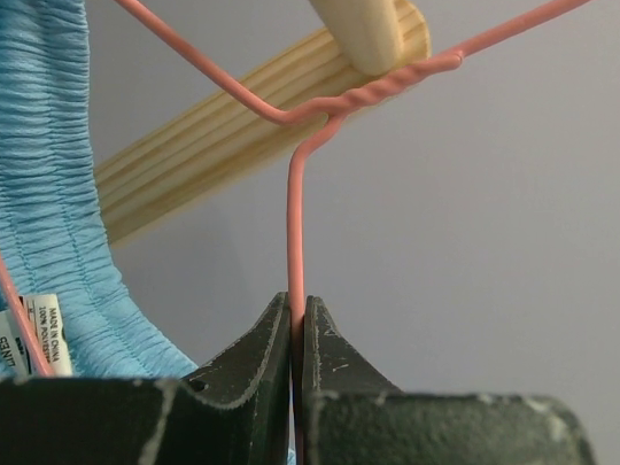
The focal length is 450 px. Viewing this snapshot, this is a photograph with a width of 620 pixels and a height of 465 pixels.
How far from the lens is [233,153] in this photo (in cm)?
24.6

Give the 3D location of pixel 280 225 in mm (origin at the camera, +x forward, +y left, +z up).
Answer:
(418, 27, 6)

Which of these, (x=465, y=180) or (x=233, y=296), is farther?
(x=233, y=296)

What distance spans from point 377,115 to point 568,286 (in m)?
0.212

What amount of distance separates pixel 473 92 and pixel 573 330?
0.694 feet

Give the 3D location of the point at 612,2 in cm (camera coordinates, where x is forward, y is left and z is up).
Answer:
(34.6, -23.4, 17.8)

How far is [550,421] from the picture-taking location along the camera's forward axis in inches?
1.26

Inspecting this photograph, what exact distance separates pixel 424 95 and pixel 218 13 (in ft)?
0.658

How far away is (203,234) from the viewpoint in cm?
43.9

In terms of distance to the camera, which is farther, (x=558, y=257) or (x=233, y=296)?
(x=233, y=296)

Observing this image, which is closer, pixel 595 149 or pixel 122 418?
pixel 122 418

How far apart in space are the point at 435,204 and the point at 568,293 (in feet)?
0.424

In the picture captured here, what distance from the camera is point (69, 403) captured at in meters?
0.033

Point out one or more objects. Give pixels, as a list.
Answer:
- hanger (294, 227)
- blue shorts (36, 180)

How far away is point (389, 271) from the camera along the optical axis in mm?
393

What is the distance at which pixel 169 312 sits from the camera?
1.501ft

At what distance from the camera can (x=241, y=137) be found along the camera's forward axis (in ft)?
0.798

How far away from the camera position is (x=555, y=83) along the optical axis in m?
0.356
